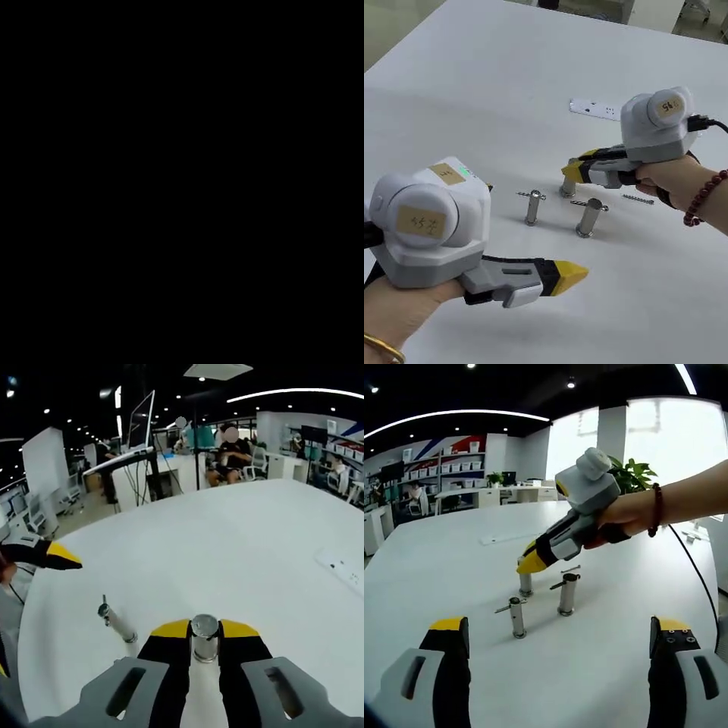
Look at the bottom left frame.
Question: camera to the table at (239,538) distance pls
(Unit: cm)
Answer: I'd say 28.7 cm.

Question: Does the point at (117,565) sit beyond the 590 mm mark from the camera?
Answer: no

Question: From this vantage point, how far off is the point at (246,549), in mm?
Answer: Depth: 260 mm.

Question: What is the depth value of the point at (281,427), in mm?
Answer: About 3260 mm from the camera.

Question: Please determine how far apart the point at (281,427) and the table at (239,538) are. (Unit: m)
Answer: Just about 5.573 m.

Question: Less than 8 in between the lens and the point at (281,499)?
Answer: no

